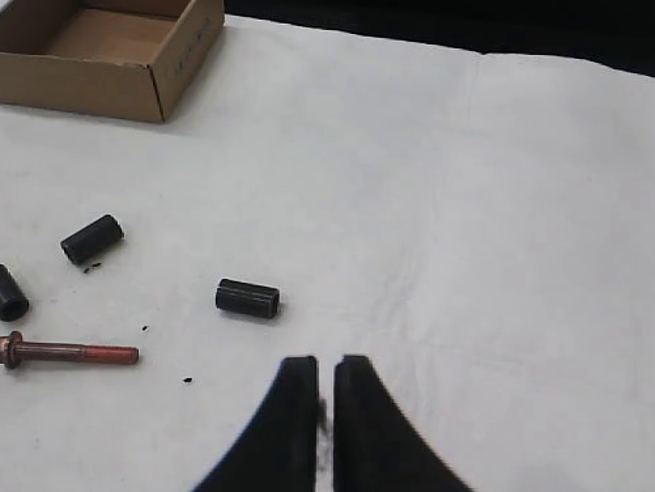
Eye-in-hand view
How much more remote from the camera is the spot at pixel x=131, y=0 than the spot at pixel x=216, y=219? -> About 15.3 cm further away.
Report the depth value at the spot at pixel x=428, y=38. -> I'd say 59.7 cm.
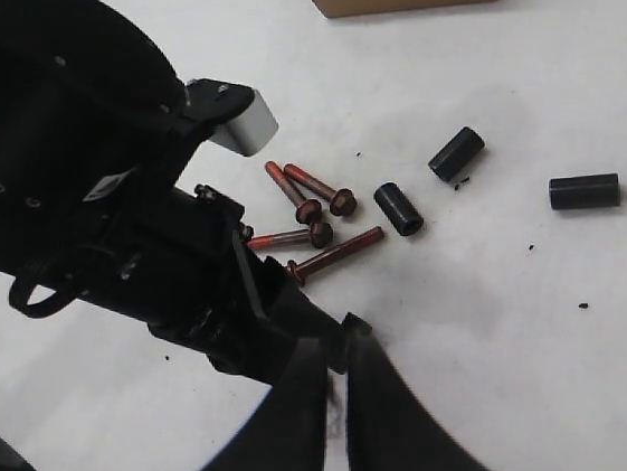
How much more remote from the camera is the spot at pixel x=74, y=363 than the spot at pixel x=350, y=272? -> About 10.1 cm further away.
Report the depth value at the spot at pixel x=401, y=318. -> I'd say 33.8 cm.
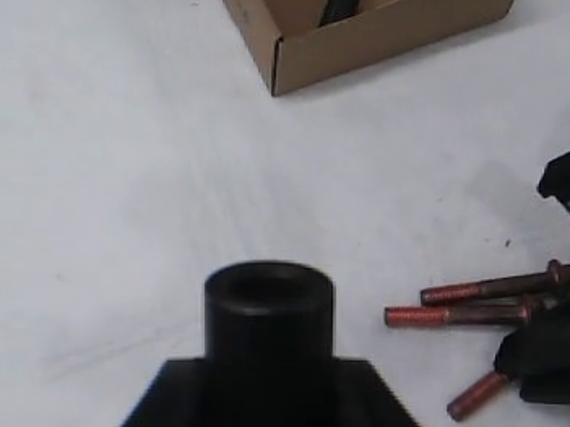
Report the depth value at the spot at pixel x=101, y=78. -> I'd say 42.6 cm.
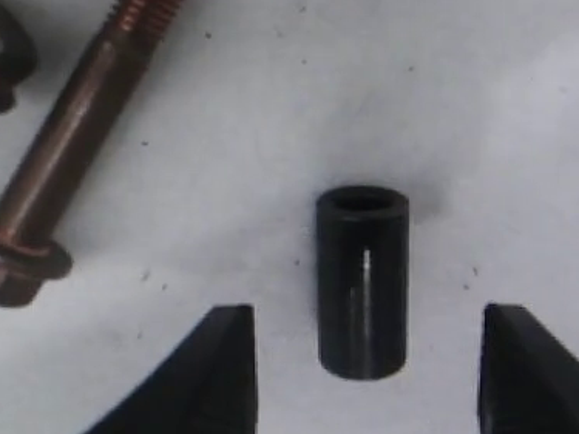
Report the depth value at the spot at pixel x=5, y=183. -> I'd say 12.3 cm.
